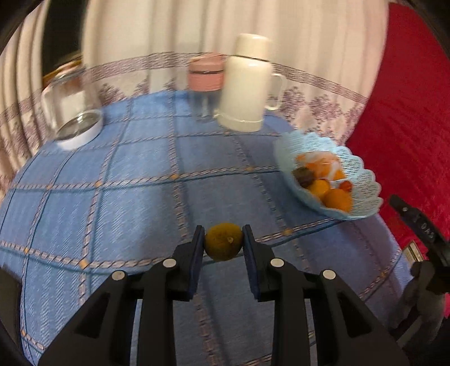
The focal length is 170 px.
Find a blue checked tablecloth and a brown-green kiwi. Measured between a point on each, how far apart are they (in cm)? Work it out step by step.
Blue checked tablecloth: at (126, 203), depth ≈ 20.8 cm
Brown-green kiwi: at (303, 176), depth ≈ 21.3 cm
Gap across the image ≈ 24.1 cm
Depth gap = 21.3 - 20.8 = 0.5 cm
Total distance = √(gap across the image² + depth gap²) = √(24.1² + 0.5²) = 24.1 cm
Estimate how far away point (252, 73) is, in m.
0.318
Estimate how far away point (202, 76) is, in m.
0.324
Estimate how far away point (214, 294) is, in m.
0.143
